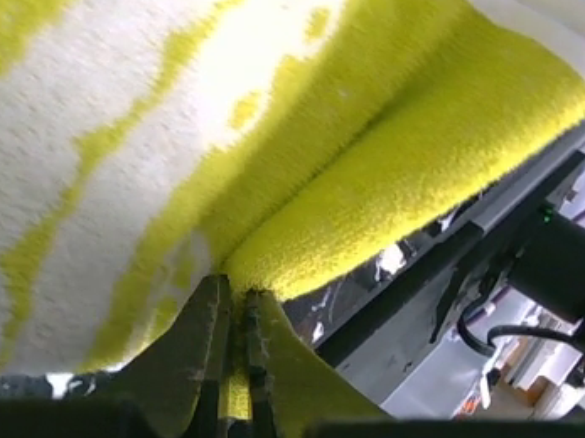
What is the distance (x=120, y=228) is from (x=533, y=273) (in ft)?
1.297

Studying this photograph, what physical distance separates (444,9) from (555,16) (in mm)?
25

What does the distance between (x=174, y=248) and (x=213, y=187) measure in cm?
1.5

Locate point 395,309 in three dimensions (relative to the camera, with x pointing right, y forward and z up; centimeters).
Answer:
(5.4, 35.7, -4.8)

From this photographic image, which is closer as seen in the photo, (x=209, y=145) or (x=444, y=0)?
(x=209, y=145)

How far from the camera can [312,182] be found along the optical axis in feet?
0.502

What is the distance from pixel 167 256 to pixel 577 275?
37.8cm

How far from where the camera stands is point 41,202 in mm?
102

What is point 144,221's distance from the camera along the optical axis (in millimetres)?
124

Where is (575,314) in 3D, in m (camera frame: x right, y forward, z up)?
(0.187, 0.449, -0.063)

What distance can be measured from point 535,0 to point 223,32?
0.081 m

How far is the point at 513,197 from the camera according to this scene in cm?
44.6

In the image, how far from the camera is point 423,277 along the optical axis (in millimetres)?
375

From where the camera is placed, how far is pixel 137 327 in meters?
0.136

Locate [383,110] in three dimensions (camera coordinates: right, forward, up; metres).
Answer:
(0.021, 0.156, 0.026)

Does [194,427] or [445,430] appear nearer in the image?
[445,430]

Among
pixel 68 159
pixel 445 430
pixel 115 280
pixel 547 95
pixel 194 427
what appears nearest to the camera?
pixel 445 430

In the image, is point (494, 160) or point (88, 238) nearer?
point (88, 238)

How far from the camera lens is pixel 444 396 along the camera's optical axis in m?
0.688

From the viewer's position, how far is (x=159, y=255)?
0.133m

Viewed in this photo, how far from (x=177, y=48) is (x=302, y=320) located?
168 mm

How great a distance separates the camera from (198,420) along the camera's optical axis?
2.91 inches

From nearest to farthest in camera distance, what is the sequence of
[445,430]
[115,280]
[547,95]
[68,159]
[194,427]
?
[445,430] < [194,427] < [68,159] < [115,280] < [547,95]
